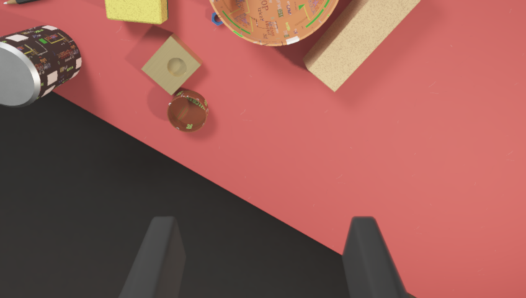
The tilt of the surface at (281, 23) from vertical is 22°.
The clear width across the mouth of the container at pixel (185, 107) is 0.054 m.
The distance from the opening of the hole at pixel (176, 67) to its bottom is 0.009 m.
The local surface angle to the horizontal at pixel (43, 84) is 90°.
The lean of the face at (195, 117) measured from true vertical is 90°.
